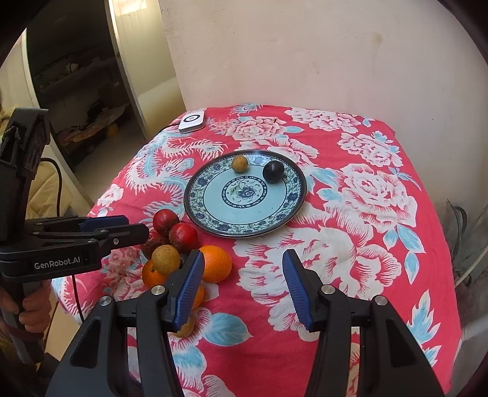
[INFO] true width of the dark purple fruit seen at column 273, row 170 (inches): 1
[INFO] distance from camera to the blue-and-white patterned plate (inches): 9
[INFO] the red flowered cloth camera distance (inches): 7
